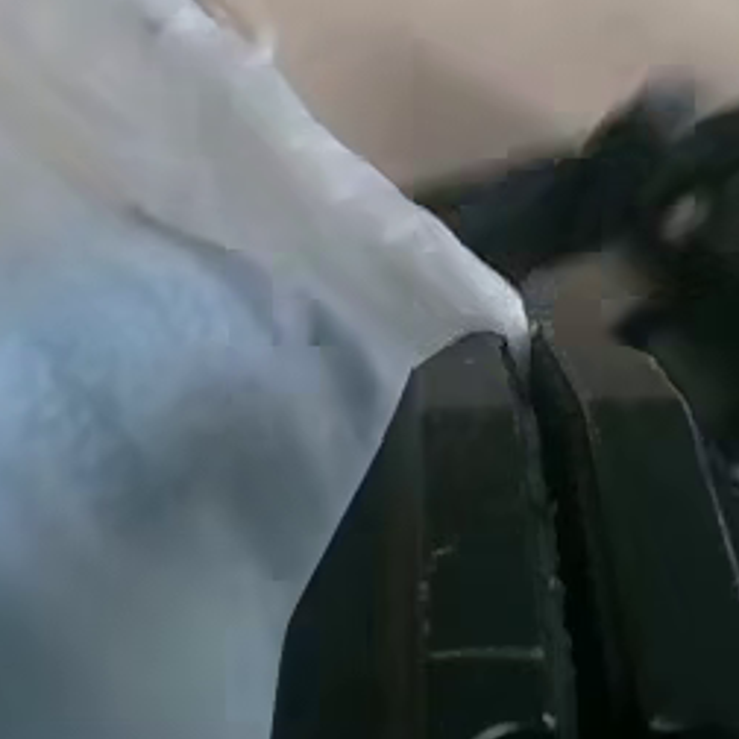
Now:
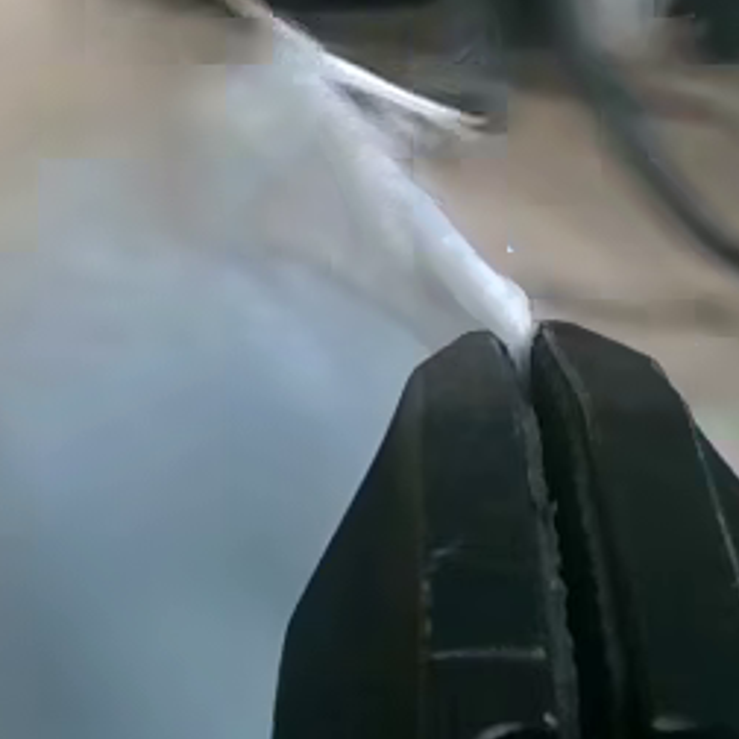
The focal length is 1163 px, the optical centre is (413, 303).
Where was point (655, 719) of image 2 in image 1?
on the gripper
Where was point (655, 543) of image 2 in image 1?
on the gripper
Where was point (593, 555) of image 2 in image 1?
on the gripper
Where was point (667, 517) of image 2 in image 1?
on the gripper
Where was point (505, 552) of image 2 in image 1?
on the gripper
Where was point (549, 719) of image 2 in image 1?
on the gripper
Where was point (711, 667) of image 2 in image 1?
on the gripper
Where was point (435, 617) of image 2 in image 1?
on the gripper
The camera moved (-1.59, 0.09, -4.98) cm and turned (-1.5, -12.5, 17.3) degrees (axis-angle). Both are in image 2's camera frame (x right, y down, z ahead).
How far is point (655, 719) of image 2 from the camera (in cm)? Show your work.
Match in image 1: it moves with the camera, so can't triangulate
Estimated depth ~ 5.8 cm
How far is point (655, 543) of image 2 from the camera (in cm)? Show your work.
Match in image 1: it moves with the camera, so can't triangulate
Estimated depth ~ 6.7 cm
